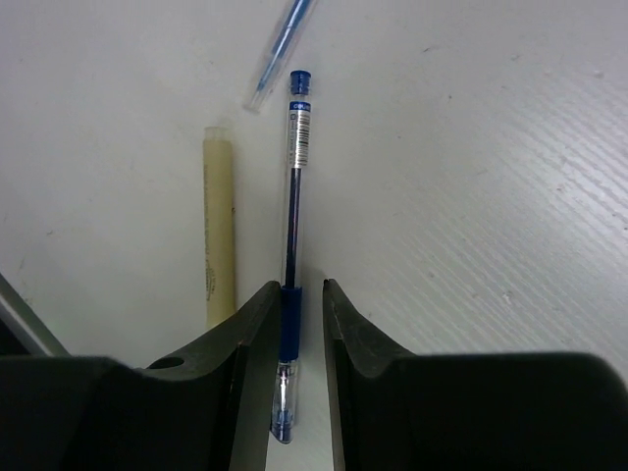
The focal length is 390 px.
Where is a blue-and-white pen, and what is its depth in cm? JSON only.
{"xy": [285, 401], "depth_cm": 16.2}
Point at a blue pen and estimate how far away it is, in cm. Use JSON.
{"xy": [288, 28], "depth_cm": 15.3}
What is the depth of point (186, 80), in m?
0.167
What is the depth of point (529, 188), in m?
0.135
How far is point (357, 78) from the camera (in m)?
0.148
